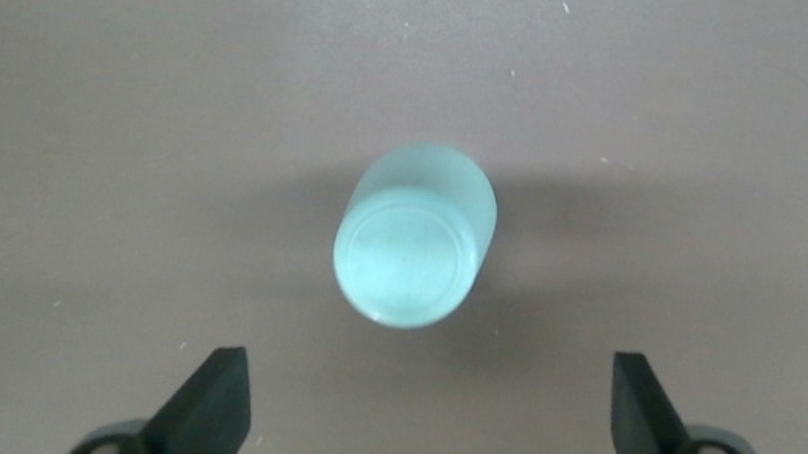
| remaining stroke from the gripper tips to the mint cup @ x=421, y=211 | 0.08 meters |
